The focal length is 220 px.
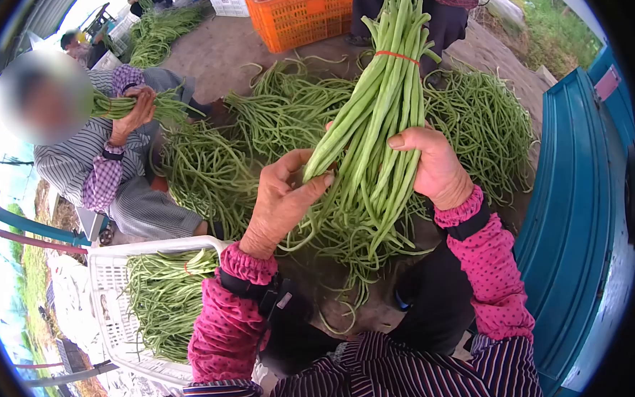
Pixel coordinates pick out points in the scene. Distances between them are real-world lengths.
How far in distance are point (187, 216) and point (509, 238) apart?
72.4 cm

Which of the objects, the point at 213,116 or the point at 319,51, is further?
the point at 319,51

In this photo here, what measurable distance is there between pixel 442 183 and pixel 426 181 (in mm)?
20

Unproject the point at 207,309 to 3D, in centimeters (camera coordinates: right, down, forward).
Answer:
(-14.4, 14.9, 24.0)

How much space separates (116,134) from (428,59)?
1160 millimetres

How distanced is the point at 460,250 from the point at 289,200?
22.6 cm

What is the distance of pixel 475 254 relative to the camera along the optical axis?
8.55 inches

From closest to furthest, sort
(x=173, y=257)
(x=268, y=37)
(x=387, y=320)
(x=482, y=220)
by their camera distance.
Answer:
(x=482, y=220), (x=173, y=257), (x=387, y=320), (x=268, y=37)

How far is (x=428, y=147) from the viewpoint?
7.71 inches

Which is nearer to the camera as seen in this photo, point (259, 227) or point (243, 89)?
point (259, 227)

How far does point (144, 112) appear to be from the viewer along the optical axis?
0.388m

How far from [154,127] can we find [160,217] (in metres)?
0.409

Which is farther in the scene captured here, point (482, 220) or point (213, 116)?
point (213, 116)

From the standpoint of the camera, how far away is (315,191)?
240mm

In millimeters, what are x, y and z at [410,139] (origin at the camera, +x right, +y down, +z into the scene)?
(92, -56, 196)

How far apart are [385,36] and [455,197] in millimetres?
191

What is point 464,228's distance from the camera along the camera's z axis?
227 millimetres

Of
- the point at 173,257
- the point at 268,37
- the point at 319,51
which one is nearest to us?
the point at 173,257

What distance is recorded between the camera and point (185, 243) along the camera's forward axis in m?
0.454

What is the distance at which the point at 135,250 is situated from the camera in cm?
49.4

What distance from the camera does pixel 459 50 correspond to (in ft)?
2.854

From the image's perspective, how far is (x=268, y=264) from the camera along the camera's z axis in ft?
0.831

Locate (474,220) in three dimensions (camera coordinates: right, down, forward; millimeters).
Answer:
(192, 27, 218)
